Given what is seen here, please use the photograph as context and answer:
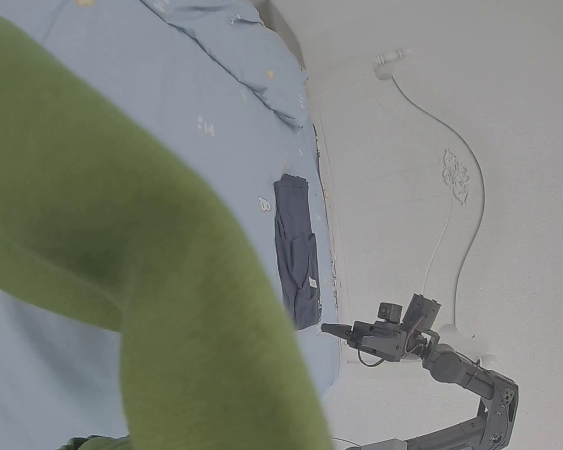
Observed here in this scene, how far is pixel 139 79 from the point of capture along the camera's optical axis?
1.062 ft

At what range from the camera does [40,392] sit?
0.136 m

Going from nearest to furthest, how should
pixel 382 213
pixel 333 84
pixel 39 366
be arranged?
pixel 39 366
pixel 382 213
pixel 333 84

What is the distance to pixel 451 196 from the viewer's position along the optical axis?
908mm

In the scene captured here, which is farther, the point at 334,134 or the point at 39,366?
the point at 334,134

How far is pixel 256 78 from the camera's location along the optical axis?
2.142 feet

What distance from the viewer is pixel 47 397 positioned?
0.461 feet

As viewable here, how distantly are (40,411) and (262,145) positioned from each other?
0.678m

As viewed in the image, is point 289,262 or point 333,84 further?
point 333,84

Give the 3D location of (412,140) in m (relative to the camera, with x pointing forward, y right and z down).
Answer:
(1.017, 0.563, -0.359)

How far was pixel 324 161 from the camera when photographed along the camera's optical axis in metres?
1.191

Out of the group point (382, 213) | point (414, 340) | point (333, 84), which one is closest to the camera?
point (414, 340)

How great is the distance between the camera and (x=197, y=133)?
431mm

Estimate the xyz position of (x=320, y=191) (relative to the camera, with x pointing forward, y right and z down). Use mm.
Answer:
(1069, 163, -142)

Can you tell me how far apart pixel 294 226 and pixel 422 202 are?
0.587m

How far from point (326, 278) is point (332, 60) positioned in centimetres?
120.3

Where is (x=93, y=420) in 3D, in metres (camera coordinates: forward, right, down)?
(0.171, -0.186, 0.201)

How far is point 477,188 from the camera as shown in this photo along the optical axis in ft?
2.829

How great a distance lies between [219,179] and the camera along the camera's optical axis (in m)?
0.465

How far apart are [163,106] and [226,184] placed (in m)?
0.186

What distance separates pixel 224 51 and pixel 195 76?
14.8 centimetres

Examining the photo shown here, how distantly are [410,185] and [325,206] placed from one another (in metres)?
0.364

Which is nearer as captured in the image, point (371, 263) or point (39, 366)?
point (39, 366)
